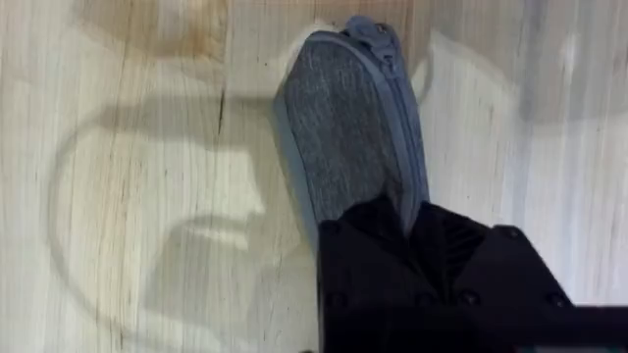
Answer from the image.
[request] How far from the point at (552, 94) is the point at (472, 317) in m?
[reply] 0.281 metres
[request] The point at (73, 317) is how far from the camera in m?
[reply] 0.242 metres
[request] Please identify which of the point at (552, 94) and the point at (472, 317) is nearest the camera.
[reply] the point at (472, 317)
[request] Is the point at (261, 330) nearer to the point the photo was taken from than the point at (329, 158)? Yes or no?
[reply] no
